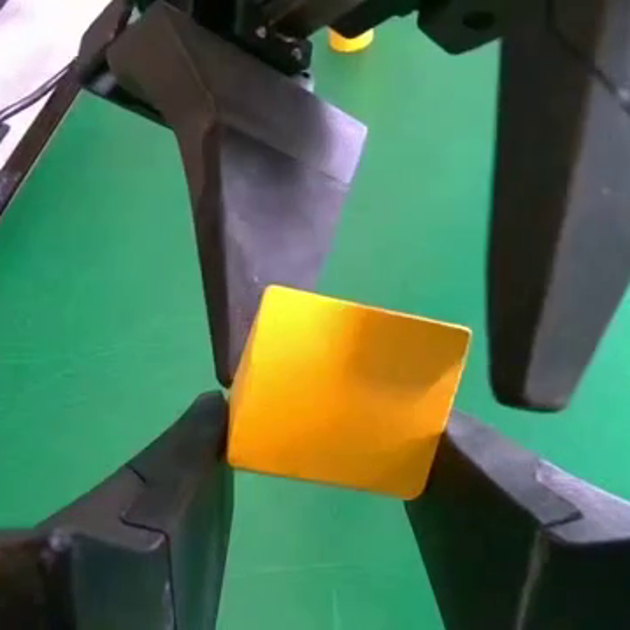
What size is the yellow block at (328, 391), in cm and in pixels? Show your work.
Real size ~ 3.3 cm
Opposite edges: (237, 371), (446, 419)
Apparent size = sqrt((446 - 237)**2 + (419 - 371)**2) = 214 px
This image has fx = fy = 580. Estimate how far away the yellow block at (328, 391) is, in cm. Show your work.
Distance from the camera = focal length * real size / apparent size = 580 * 3.3 / 214 = 8.9 cm
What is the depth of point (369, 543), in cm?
23.2
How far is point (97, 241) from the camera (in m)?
0.339
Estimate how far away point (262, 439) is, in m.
0.089
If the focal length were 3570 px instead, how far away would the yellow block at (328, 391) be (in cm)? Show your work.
Distance from the camera = focal length * real size / apparent size = 3570 * 3.3 / 214 = 55.1 cm
